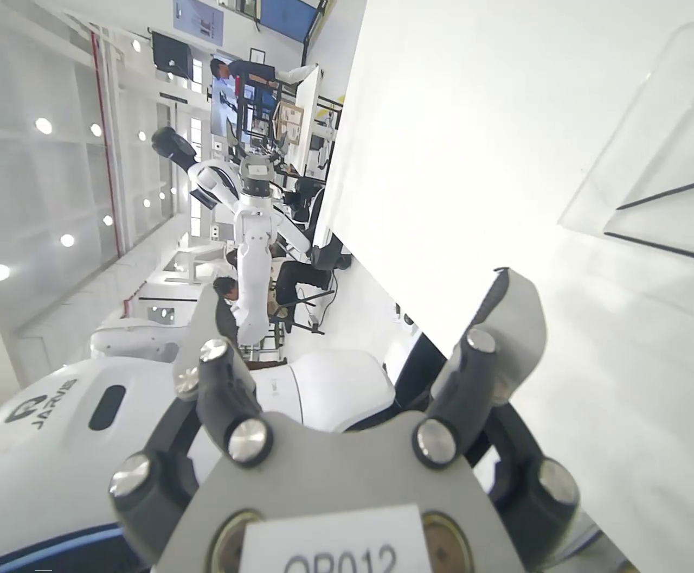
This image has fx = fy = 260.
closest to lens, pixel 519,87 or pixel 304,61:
pixel 519,87
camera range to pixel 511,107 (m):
0.23
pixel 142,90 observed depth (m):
4.53
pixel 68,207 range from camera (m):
3.81
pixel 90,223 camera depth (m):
4.21
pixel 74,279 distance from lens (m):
4.02
